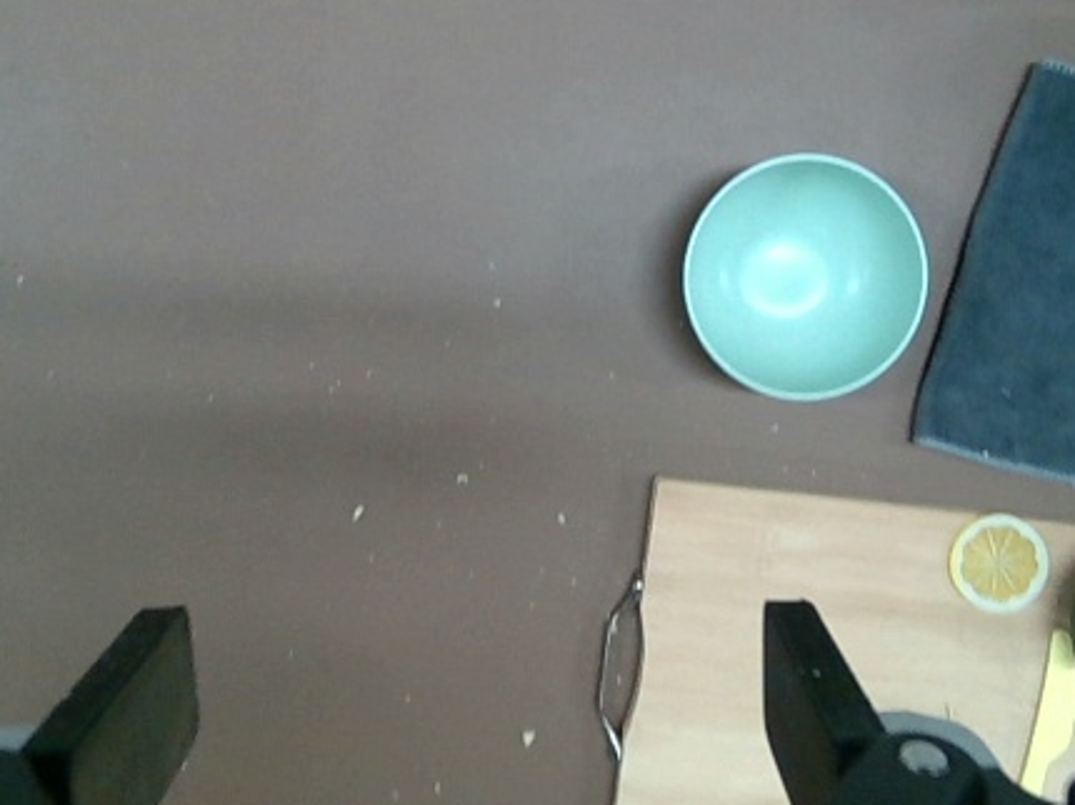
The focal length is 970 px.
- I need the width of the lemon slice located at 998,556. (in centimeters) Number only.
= 5.7
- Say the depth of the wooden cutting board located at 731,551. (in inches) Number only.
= 22.2
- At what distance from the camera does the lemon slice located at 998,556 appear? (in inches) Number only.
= 22.2
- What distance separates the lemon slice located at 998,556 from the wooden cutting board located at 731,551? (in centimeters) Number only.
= 15.7
